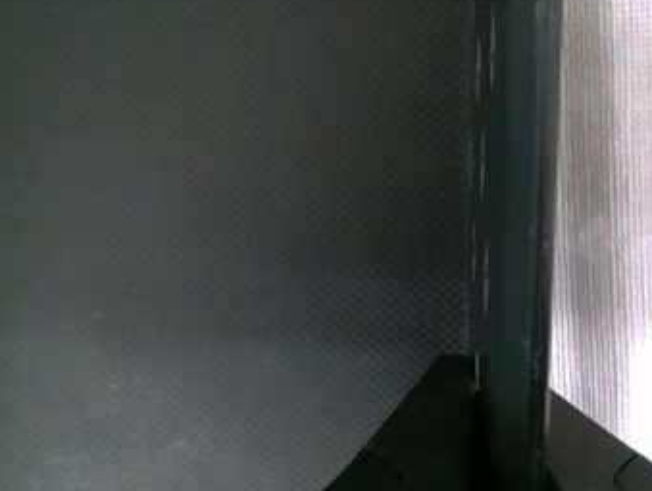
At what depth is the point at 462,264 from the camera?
0.126m

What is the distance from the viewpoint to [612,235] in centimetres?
12.3

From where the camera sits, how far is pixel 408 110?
0.408 ft

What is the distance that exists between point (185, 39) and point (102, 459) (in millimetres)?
77

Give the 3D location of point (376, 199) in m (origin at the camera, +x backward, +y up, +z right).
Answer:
(-0.127, 0.008, 0.009)

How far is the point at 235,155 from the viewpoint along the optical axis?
0.429 ft

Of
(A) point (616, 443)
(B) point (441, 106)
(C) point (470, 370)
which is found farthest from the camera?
(B) point (441, 106)

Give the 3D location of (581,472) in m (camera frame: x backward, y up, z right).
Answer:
(-0.067, -0.021, 0.024)

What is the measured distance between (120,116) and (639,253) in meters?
0.092

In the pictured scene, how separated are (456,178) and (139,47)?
0.058 m

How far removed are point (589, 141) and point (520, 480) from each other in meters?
0.070

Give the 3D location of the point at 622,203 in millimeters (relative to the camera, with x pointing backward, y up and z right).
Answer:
(-122, 7, 50)

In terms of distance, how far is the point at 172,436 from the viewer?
5.46 inches

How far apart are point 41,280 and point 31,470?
36 mm

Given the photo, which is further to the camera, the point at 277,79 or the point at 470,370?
the point at 277,79

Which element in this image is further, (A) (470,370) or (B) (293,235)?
(B) (293,235)

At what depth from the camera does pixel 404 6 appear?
4.82 inches

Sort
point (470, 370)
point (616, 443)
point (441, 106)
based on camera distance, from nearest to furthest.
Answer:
point (616, 443) → point (470, 370) → point (441, 106)

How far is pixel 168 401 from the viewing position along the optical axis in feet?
0.453

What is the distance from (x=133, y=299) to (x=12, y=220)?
1.02 inches

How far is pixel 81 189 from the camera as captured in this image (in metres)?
0.136

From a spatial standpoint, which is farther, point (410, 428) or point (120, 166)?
point (120, 166)

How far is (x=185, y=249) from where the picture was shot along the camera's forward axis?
13.4 centimetres
